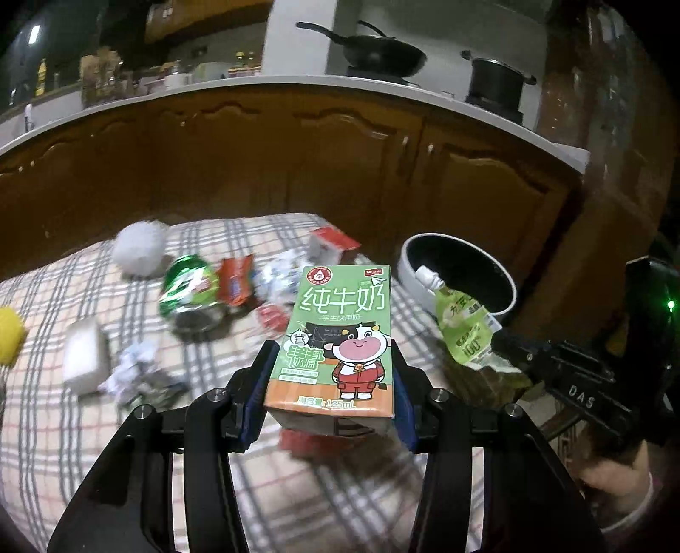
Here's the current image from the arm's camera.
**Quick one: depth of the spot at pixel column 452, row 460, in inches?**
1.9 in from the camera.

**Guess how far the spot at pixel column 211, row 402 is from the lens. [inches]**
I'd estimate 2.8 in.

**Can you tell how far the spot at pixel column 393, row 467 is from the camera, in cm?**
16.5 cm or so.

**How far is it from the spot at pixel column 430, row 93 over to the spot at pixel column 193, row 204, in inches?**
Roughly 42.7 in in a straight line.

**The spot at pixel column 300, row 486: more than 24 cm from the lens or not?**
No.

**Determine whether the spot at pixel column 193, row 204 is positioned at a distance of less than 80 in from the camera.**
Yes.

